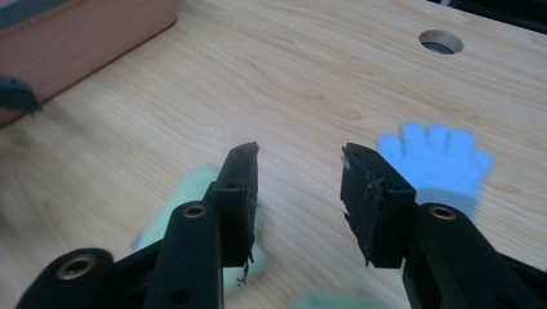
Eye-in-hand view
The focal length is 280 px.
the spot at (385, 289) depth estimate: 18.0 centimeters
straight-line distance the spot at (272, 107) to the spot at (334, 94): 6.4 centimeters
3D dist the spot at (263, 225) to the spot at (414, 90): 20.7 centimeters
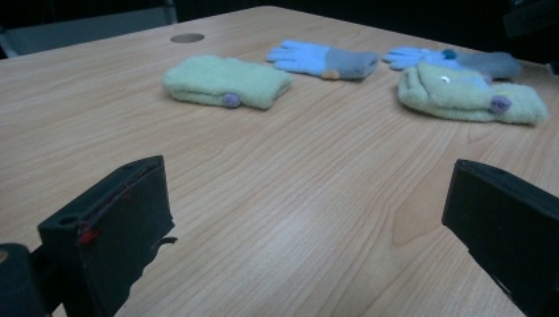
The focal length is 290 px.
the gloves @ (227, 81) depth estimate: 26.2 centimeters
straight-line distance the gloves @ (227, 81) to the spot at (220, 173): 10.8 centimeters
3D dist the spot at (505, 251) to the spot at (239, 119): 20.5 centimeters
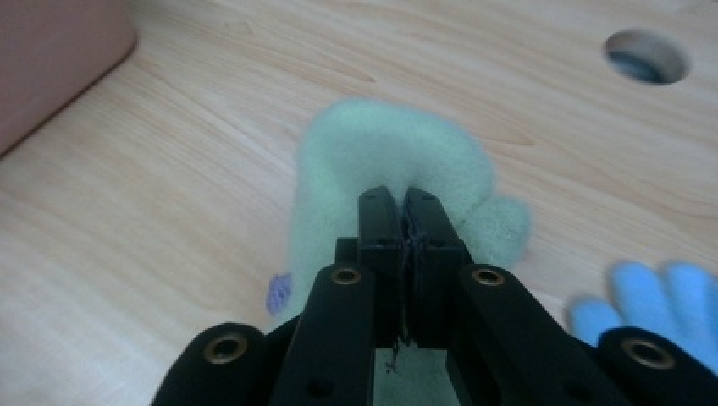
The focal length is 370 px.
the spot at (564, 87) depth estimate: 22.2 centimeters
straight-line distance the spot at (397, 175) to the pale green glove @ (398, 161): 0.6 centimeters
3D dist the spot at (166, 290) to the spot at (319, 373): 14.3 centimeters
